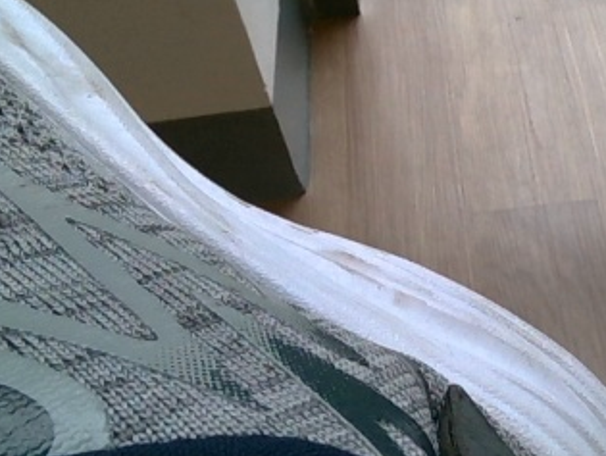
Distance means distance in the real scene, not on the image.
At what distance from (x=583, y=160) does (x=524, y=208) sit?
8.0 centimetres

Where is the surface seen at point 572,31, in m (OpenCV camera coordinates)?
(0.290, -0.212, 0.807)

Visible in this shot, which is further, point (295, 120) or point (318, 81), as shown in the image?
point (318, 81)

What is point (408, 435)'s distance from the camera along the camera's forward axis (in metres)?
0.08

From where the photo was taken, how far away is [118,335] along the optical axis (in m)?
0.09

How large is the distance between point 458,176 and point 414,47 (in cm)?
19.1

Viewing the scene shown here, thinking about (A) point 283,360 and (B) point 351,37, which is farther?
(B) point 351,37

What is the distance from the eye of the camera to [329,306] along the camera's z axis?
0.14 metres

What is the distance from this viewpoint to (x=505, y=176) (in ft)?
2.33

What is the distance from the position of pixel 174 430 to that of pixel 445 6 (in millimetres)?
859

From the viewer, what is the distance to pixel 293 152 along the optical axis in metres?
0.65

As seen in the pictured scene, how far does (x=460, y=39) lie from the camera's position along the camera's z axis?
0.83 m

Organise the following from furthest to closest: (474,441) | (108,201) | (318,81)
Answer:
(318,81), (108,201), (474,441)

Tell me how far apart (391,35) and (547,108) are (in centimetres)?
20.3

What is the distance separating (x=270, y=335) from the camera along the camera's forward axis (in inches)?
3.83

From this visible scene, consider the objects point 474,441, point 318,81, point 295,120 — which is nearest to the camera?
point 474,441

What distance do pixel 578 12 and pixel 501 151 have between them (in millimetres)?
217

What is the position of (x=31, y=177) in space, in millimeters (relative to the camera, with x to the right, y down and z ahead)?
(-42, -8, 122)

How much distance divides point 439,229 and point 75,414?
24.97 inches

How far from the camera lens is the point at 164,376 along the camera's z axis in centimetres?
7.8

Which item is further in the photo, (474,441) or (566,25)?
(566,25)

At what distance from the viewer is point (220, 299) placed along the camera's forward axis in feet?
0.35

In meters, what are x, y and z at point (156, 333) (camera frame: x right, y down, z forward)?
(-0.016, 0.012, 0.087)
